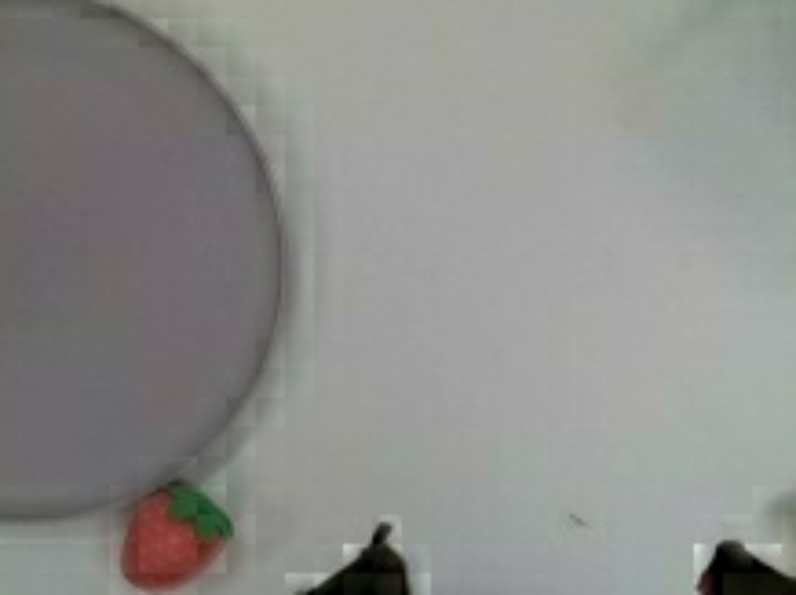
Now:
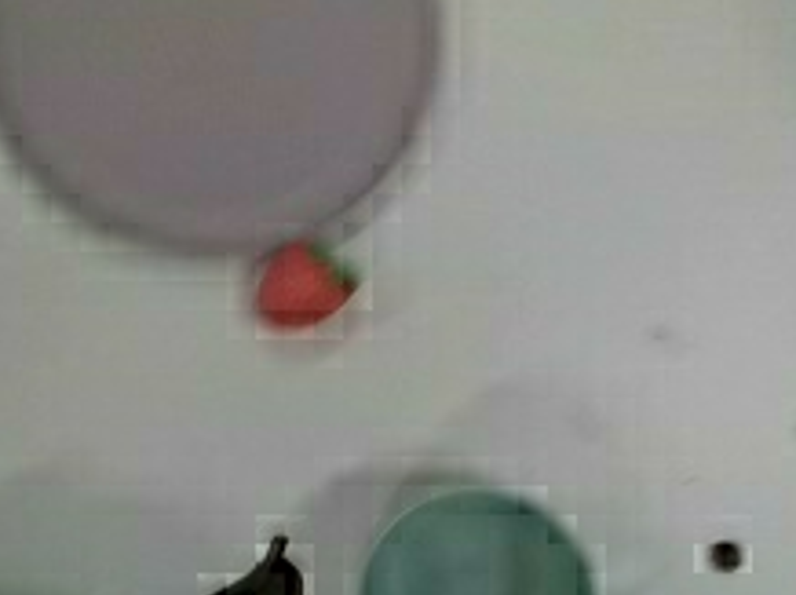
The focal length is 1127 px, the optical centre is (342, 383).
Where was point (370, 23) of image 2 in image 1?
out of view
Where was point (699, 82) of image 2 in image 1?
out of view
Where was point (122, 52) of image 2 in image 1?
out of view
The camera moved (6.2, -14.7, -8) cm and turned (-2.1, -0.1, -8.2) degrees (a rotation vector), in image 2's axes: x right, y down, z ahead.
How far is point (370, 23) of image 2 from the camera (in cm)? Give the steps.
Match in image 1: out of view, so can't triangulate
Depth ≈ 59.7 cm
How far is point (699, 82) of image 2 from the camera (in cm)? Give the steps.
Match in image 1: out of view, so can't triangulate
Depth ≈ 60.6 cm
